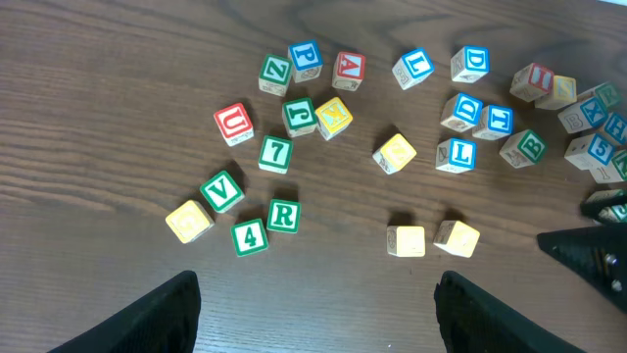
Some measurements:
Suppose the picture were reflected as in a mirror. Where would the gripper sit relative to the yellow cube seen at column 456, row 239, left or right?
right

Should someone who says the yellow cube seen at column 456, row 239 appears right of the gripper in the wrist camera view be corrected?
no

